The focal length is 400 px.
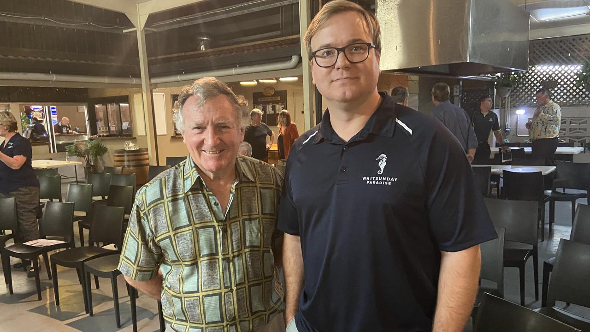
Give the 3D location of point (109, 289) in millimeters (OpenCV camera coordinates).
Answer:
(-1780, 1183, 3799)

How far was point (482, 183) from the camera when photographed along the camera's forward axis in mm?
4621

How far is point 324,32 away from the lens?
1.17 m

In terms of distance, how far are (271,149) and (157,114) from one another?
11.8 feet

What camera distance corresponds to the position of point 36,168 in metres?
7.20

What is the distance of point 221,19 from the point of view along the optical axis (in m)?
8.79

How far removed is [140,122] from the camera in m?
11.0

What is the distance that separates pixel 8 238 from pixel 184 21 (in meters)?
5.92

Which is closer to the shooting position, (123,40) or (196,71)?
(196,71)

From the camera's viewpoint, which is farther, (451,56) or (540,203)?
(540,203)

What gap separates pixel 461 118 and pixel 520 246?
2074 mm

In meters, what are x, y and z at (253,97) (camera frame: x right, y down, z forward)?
(-1.13, -1.87, 10.80)

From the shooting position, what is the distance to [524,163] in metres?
5.41

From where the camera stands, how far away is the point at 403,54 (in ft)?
8.31

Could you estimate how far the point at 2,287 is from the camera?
12.8 feet

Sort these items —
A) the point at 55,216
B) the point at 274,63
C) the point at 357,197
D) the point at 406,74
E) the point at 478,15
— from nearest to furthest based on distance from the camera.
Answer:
the point at 357,197, the point at 478,15, the point at 406,74, the point at 55,216, the point at 274,63

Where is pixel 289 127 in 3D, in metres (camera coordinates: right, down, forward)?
(-0.10, -0.69, 6.97)

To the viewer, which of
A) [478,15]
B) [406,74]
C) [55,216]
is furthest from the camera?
[55,216]

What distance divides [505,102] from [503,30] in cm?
893

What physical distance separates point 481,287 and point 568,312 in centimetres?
47

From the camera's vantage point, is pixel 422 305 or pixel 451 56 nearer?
pixel 422 305

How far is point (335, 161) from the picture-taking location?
1216mm

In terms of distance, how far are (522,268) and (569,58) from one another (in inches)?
347
